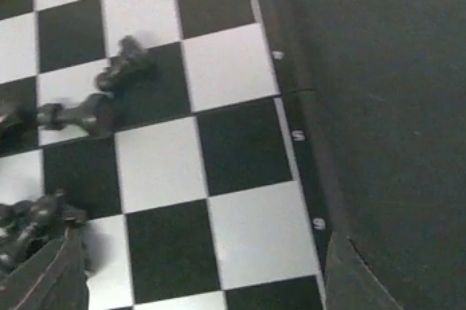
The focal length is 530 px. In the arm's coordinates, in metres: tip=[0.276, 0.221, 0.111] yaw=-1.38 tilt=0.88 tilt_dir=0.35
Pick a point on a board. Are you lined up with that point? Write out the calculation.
Board: pixel (203, 196)
Where the gripper would land if it went straight down: (255, 289)
Offset right in the image ≈ -0.017 m
Offset up in the image ≈ 0.032 m
Image right, in the arm's axes = (cos(yaw), sin(yaw)) = (cos(-1.38), sin(-1.38)) = (0.190, -0.982)
Image up, in the arm's axes = (-sin(yaw), cos(yaw)) = (0.982, 0.190)
Move = offset right × image right + offset up × image up = -0.017 × (0.190, -0.982) + 0.032 × (0.982, 0.190) = (0.028, 0.023) m
Target = tip + move = (0.276, 0.221) + (0.028, 0.023) = (0.304, 0.244) m
Distance to move = √(0.028² + 0.023²) = 0.036 m
Lined up (within 0.02 m)? 0.036 ≥ 0.02, so no
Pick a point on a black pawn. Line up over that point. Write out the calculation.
Black pawn: pixel (132, 62)
Where the gripper would land if it went straight down: (255, 289)
Offset right in the image ≈ -0.042 m
Offset up in the image ≈ 0.082 m
Image right, in the arm's axes = (cos(yaw), sin(yaw)) = (cos(-1.38), sin(-1.38)) = (0.190, -0.982)
Image up, in the arm's axes = (-sin(yaw), cos(yaw)) = (0.982, 0.190)
Move = offset right × image right + offset up × image up = -0.042 × (0.190, -0.982) + 0.082 × (0.982, 0.190) = (0.073, 0.057) m
Target = tip + move = (0.276, 0.221) + (0.073, 0.057) = (0.349, 0.278) m
Distance to move = √(0.073² + 0.057²) = 0.093 m
Lined up to begin with (within 0.02 m)? 0.093 ≥ 0.02, so no
